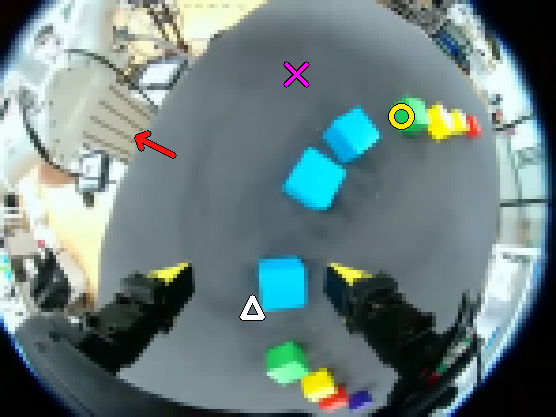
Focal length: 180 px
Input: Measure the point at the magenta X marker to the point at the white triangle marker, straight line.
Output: 21.8 cm
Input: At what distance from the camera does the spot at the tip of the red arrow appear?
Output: 41.6 cm
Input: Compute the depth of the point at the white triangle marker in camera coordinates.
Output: 13.6 cm
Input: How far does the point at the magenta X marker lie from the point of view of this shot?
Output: 14.6 cm
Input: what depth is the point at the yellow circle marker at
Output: 13.3 cm
